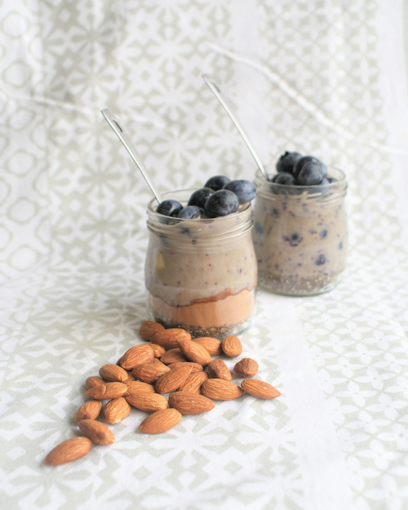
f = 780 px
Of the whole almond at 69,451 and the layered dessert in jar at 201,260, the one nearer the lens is the whole almond.
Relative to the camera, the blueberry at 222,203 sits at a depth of 42.7 centimetres.
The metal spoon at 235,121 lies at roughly 49.2 centimetres from the camera.
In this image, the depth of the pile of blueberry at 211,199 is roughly 43.0 centimetres.
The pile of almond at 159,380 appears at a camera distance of 41.0 centimetres.
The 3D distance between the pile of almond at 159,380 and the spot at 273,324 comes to 9.7 centimetres.
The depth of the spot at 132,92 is 57.8 centimetres.
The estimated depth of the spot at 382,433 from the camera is 37.9 centimetres.
